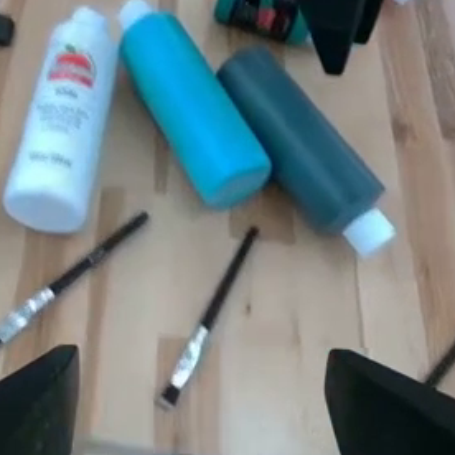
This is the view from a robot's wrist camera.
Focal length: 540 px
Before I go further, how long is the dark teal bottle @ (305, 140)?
Roughly 16.1 centimeters at its longest.
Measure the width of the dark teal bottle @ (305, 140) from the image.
About 4.8 centimeters, judging by the image.
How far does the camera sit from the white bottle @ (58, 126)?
Roughly 31.2 centimeters.
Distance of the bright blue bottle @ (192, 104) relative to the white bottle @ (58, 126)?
About 9.0 centimeters, straight-line.
